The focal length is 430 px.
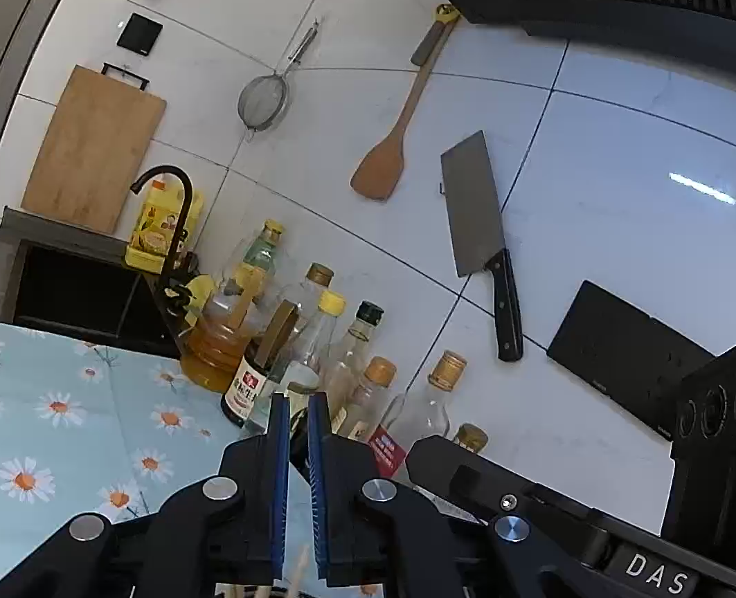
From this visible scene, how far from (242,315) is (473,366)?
0.337 meters

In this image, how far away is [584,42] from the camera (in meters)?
0.446

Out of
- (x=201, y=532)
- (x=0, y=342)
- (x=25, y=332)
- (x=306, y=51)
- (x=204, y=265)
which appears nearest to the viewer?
(x=201, y=532)

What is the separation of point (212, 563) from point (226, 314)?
587 mm

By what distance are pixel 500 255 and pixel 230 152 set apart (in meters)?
0.835

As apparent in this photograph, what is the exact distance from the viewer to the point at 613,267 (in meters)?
0.398

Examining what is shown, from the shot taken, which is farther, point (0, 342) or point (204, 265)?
point (204, 265)

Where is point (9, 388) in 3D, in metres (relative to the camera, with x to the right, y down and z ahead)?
(-0.416, 0.109, 0.365)

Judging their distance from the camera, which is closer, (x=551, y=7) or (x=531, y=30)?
(x=551, y=7)

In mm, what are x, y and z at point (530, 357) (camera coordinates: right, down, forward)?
(180, 63, 446)

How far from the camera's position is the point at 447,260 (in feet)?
1.799

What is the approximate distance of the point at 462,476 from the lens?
0.449ft

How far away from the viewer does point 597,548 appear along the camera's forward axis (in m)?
0.088

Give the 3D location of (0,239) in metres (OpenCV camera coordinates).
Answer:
(-0.790, -0.134, 0.671)

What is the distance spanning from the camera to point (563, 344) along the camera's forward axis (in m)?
0.417

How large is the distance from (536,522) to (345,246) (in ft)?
1.969

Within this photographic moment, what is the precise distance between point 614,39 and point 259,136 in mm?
829

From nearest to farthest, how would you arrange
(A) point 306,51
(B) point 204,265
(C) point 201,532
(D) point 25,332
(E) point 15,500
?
(C) point 201,532 < (E) point 15,500 < (D) point 25,332 < (A) point 306,51 < (B) point 204,265

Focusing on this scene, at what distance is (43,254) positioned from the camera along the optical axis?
2.487 feet

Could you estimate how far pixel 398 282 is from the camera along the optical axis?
59.6 cm

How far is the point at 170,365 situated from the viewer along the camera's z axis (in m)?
0.637

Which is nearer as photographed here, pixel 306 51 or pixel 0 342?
pixel 0 342

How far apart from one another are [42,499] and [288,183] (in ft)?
2.371
